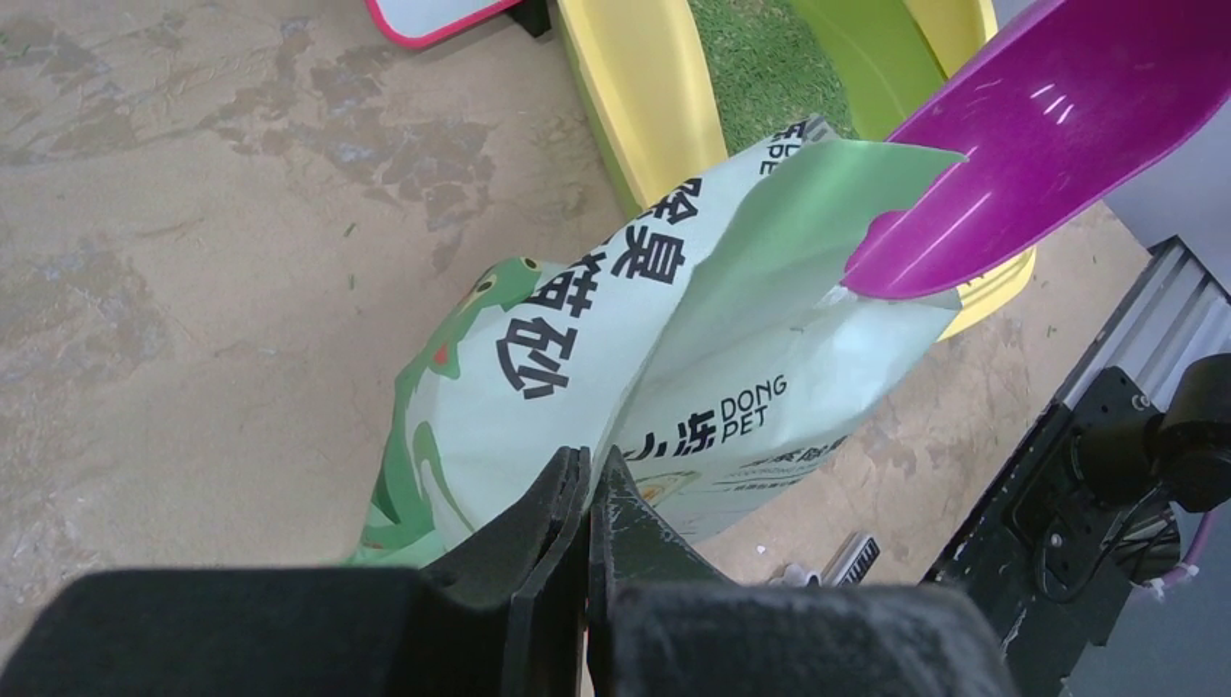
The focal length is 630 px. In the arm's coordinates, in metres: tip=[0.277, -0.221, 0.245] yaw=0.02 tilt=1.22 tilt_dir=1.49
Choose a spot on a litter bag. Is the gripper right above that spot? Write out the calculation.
Litter bag: pixel (690, 352)
Going straight down, the gripper lands at: (495, 538)
Offset right in the image ~ 0.025 m
Offset up in the image ~ 0.029 m
Image right, in the arm's axes = (cos(yaw), sin(yaw)) = (cos(0.02), sin(0.02)) = (1.000, 0.020)
Image up, in the arm's axes = (-sin(yaw), cos(yaw)) = (-0.020, 1.000)
Move = offset right * image right + offset up * image up = 0.025 * (1.000, 0.020) + 0.029 * (-0.020, 1.000) = (0.024, 0.030) m
Goal = tip + move = (0.277, -0.221) + (0.024, 0.030) = (0.301, -0.191) m
Length of the move = sqrt(0.024**2 + 0.030**2) = 0.038 m
Lined up (within 0.02 m)? 0.038 >= 0.02, so no
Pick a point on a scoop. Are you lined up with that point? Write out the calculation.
Scoop: pixel (1096, 80)
Going straight down, the gripper lands at: (495, 538)
Offset right in the image ~ 0.136 m
Offset up in the image ~ 0.109 m
Image right, in the arm's axes = (cos(yaw), sin(yaw)) = (cos(0.02), sin(0.02)) = (1.000, 0.020)
Image up, in the arm's axes = (-sin(yaw), cos(yaw)) = (-0.020, 1.000)
Move = offset right * image right + offset up * image up = 0.136 * (1.000, 0.020) + 0.109 * (-0.020, 1.000) = (0.134, 0.112) m
Goal = tip + move = (0.277, -0.221) + (0.134, 0.112) = (0.411, -0.109) m
Length of the move = sqrt(0.134**2 + 0.112**2) = 0.175 m
Lined up (within 0.02 m)? 0.175 >= 0.02, so no
